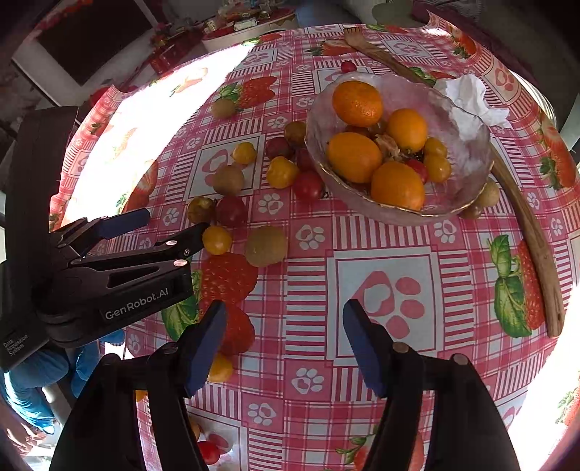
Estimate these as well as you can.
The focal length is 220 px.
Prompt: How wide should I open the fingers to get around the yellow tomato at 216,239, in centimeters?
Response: 2.1 cm

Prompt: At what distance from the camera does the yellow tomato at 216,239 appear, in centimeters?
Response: 14.6 cm

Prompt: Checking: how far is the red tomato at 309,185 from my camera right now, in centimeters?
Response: 13.9 cm

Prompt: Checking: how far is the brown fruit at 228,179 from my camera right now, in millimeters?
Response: 156 mm

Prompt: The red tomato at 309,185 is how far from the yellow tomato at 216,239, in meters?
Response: 0.071 m

